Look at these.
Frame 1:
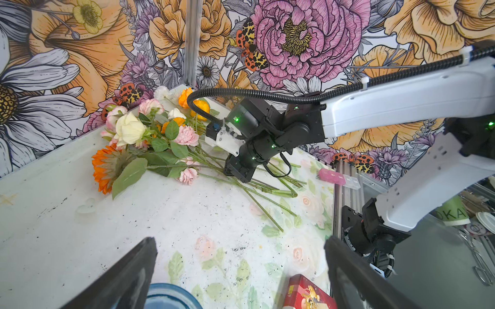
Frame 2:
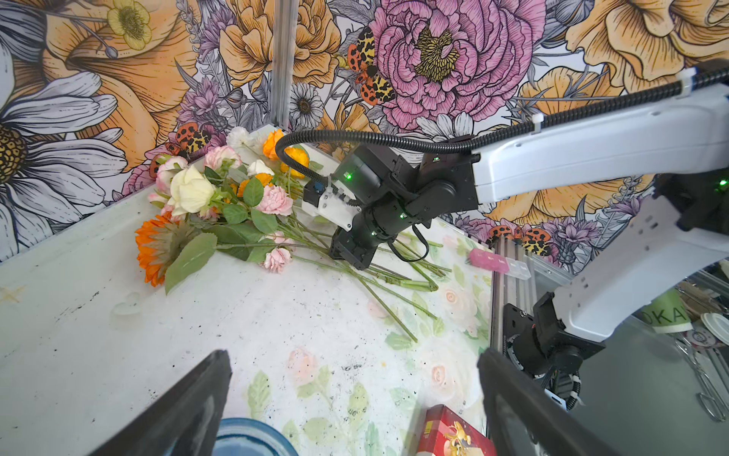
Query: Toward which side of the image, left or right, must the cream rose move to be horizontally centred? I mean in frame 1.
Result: right
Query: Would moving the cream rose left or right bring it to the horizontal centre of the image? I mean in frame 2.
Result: right
